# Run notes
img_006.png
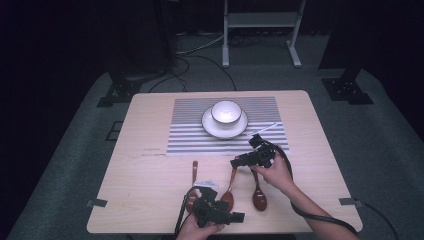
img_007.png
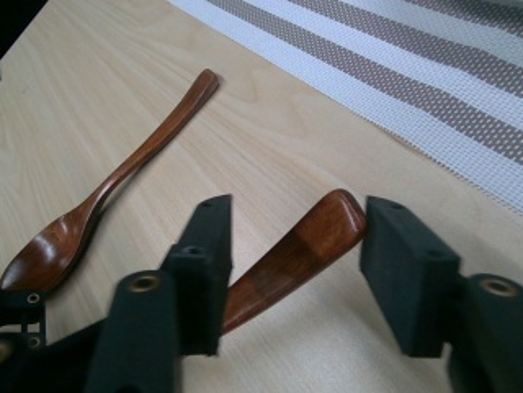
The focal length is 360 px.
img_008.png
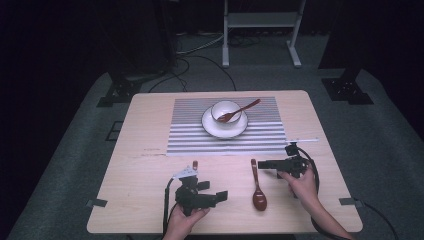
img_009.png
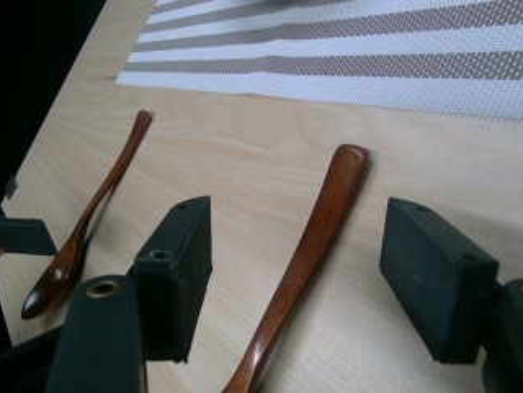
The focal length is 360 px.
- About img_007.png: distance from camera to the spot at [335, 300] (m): 0.140
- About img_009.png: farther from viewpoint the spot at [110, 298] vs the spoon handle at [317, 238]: spoon handle at [317, 238]
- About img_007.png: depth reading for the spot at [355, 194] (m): 0.151
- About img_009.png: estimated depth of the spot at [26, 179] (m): 0.460
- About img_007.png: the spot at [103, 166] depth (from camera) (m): 0.240
